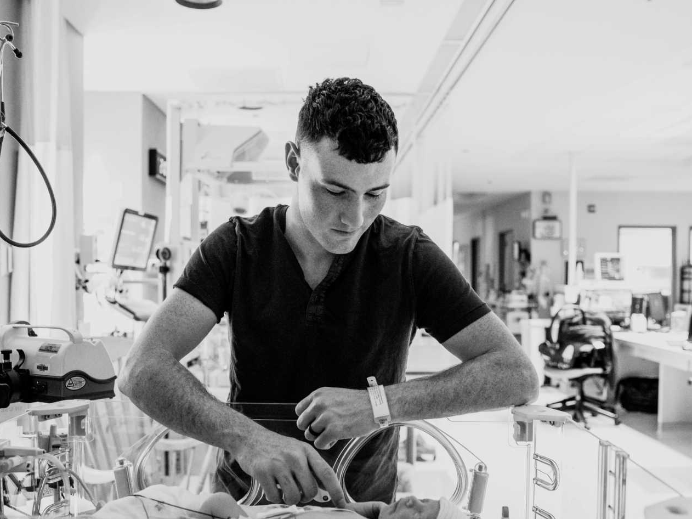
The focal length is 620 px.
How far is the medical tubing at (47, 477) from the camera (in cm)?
111.3
